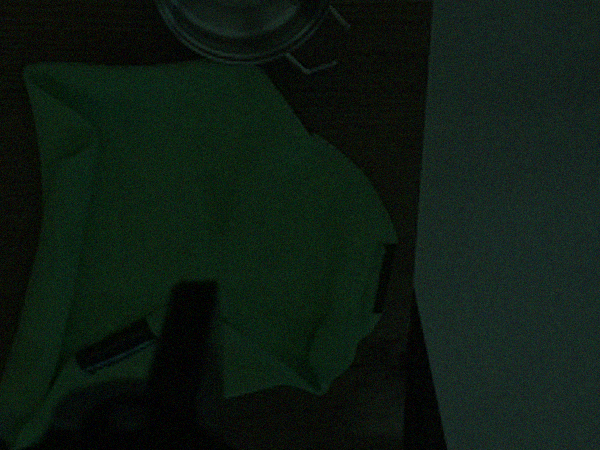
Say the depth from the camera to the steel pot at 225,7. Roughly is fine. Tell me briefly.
551 millimetres or so.

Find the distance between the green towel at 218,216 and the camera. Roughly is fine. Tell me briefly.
The camera is 599 millimetres from the green towel at 218,216.

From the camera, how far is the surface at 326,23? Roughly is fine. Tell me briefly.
Somewhere near 568 millimetres.

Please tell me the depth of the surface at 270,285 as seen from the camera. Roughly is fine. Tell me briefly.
Close to 620 millimetres.

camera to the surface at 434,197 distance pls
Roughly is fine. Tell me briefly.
1379 millimetres.

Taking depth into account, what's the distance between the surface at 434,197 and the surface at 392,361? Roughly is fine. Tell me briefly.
I get 734 millimetres.

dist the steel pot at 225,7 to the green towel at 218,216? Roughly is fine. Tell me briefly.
Around 126 millimetres, point to point.

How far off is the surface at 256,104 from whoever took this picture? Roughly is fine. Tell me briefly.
That's 578 millimetres.

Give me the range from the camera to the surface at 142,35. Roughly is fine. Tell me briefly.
Maybe 560 millimetres.

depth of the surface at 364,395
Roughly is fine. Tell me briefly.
Estimated at 676 millimetres.

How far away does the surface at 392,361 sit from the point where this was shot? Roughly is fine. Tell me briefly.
Somewhere near 668 millimetres.

